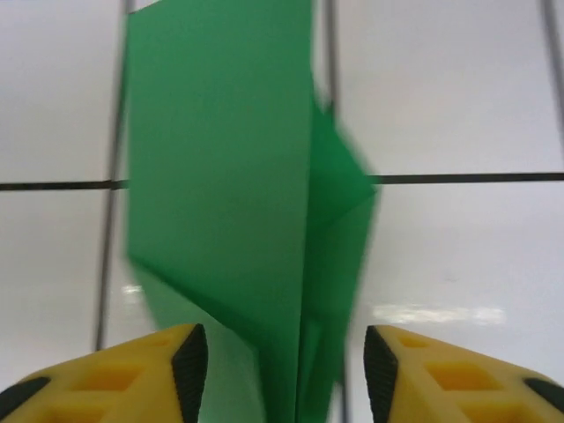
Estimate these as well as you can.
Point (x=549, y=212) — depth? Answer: The depth is 14.3 centimeters.
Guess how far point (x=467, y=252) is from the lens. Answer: Estimated at 14.2 centimeters.
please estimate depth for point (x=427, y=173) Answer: The camera is 14.9 centimeters from point (x=427, y=173).
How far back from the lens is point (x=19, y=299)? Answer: Around 14.9 centimeters.
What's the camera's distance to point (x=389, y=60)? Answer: Point (x=389, y=60) sits about 15.9 centimeters away.
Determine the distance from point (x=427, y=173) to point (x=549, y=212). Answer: The distance is about 5.2 centimeters.
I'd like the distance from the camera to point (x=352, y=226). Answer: It's 14.4 centimeters away.
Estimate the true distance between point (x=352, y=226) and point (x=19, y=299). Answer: Straight line: 14.6 centimeters.
